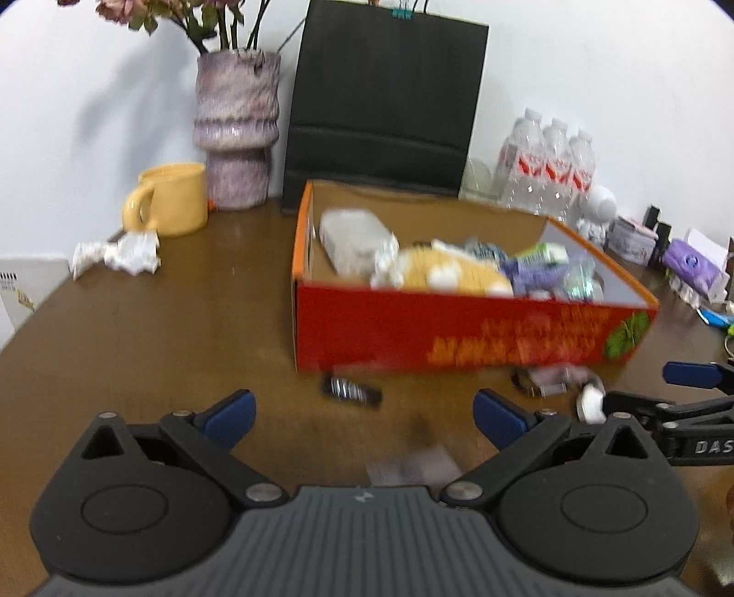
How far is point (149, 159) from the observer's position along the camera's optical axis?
20.04 inches

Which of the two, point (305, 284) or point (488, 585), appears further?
point (305, 284)

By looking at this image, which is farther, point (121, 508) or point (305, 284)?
point (305, 284)

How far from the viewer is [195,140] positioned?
1.342ft

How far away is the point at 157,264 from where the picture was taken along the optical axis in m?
0.304

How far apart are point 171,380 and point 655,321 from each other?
23.14 inches

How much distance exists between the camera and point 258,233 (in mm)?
412

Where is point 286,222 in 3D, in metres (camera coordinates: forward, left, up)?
(0.450, 0.108, 0.118)

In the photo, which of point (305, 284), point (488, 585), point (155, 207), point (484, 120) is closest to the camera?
point (488, 585)

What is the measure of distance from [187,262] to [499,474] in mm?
357

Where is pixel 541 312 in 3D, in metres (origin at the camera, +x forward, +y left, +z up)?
(0.214, -0.121, -0.003)

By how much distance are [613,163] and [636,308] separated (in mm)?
547

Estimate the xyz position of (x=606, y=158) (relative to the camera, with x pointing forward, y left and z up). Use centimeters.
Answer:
(54.8, -51.6, 32.4)

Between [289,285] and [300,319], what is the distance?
0.421ft

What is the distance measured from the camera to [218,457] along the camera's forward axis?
0.070m

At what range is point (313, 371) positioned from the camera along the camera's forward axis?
0.228 meters

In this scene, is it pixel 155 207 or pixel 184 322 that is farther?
pixel 155 207

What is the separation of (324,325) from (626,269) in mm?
658

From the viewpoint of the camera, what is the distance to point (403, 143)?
1.432 ft

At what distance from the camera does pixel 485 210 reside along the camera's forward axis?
1.340 feet

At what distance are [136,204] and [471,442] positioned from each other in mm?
404

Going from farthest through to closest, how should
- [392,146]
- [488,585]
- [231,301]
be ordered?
[392,146]
[231,301]
[488,585]

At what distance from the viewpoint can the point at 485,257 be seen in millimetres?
389
